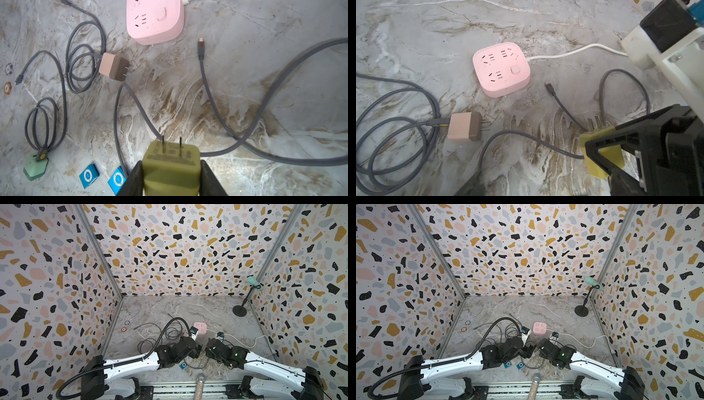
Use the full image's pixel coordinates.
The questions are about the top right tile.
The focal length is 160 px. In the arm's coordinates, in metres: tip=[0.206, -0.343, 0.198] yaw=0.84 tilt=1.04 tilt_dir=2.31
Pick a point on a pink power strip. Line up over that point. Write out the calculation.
Pink power strip: at (502, 68)
Spot straight below the gripper: (527, 189)
Gap right in the image ≈ -0.060 m
Gap up in the image ≈ 0.184 m
Image right, in the arm's axes = (cos(yaw), sin(yaw)) = (cos(0.84), sin(0.84)) = (0.667, 0.745)
Image up, in the arm's axes = (-sin(yaw), cos(yaw)) = (-0.745, 0.667)
Move = gap right × image right + gap up × image up = -0.060 × (0.667, 0.745) + 0.184 × (-0.745, 0.667) = (-0.177, 0.078) m
Goal = tip + move = (0.206, -0.343) + (-0.177, 0.078) = (0.029, -0.265) m
Distance to move = √((-0.177)² + 0.078²) = 0.193 m
Lined up before moving (within 0.02 m)? 0.193 ≥ 0.02, so no
